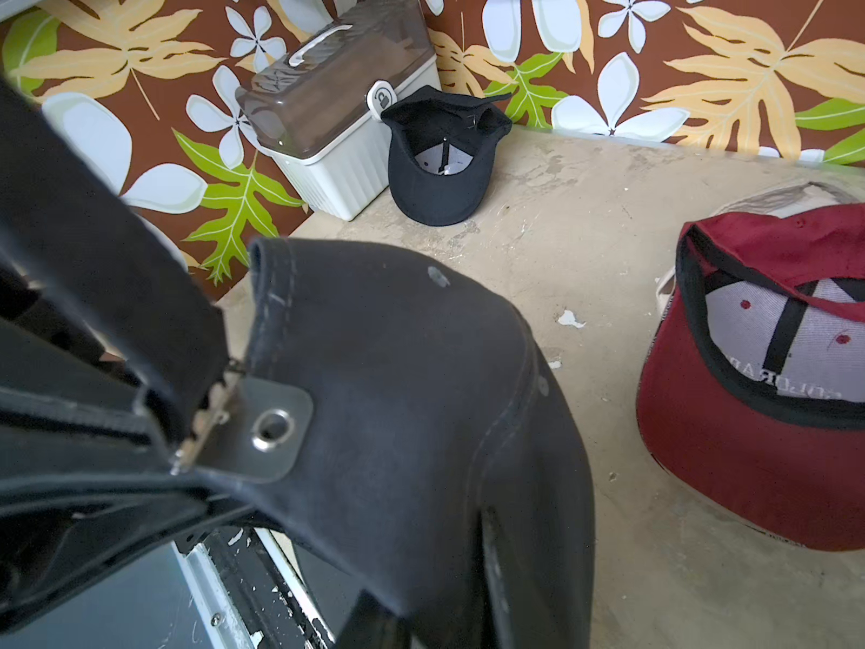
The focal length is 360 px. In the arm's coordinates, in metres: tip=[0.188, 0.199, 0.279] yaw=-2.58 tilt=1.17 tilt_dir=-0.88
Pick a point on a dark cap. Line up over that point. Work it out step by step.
Dark cap: at (404, 393)
Going straight down, the gripper lands at: (539, 607)
Offset right in the image ≈ 0.000 m
Offset up in the image ≈ 0.021 m
Image right, in the arm's axes = (cos(yaw), sin(yaw)) = (cos(-2.58), sin(-2.58)) = (-0.846, -0.533)
Image up, in the arm's axes = (-sin(yaw), cos(yaw)) = (0.533, -0.846)
Move = offset right · image right + offset up · image up = 0.000 · (-0.846, -0.533) + 0.021 · (0.533, -0.846) = (0.011, -0.018) m
New position = tip + move = (0.188, 0.199) + (0.011, -0.018) = (0.199, 0.181) m
Distance to move = √(0.011² + (-0.018)²) = 0.021 m
Lined up already (within 0.02 m)? 0.021 ≥ 0.02, so no
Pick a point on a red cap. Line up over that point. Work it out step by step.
Red cap: at (796, 478)
Going straight down, the gripper lands at: (539, 607)
Offset right in the image ≈ 0.190 m
Offset up in the image ≈ 0.064 m
Image right, in the arm's axes = (cos(yaw), sin(yaw)) = (cos(-2.58), sin(-2.58)) = (-0.846, -0.533)
Image up, in the arm's axes = (-sin(yaw), cos(yaw)) = (0.533, -0.846)
Move = offset right · image right + offset up · image up = 0.190 · (-0.846, -0.533) + 0.064 · (0.533, -0.846) = (-0.127, -0.155) m
New position = tip + move = (0.188, 0.199) + (-0.127, -0.155) = (0.061, 0.044) m
Distance to move = √((-0.127)² + (-0.155)²) = 0.200 m
Lined up already (within 0.02 m)? 0.200 ≥ 0.02, so no
